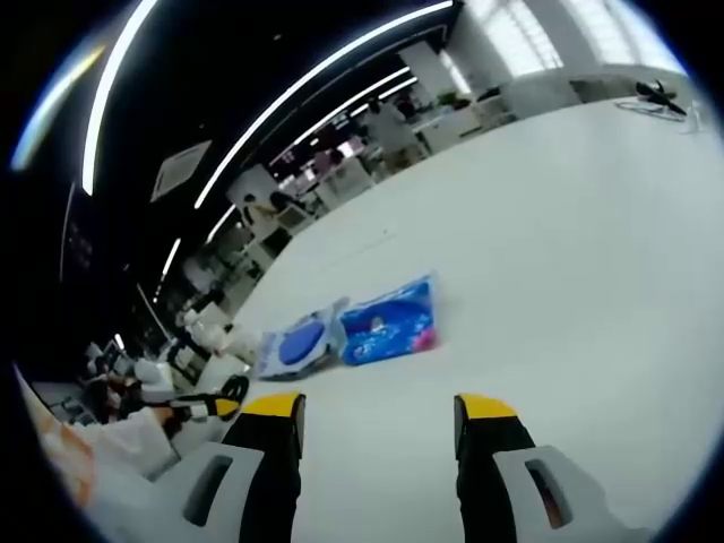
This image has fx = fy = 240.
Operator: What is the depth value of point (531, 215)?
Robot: around 28.5 centimeters
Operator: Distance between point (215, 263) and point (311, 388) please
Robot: around 526.5 centimeters
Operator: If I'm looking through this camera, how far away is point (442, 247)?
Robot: around 36.1 centimeters
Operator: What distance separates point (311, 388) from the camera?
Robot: around 29.2 centimeters
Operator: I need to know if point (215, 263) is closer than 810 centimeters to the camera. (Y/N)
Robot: Y
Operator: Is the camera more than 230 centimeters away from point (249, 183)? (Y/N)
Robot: Y
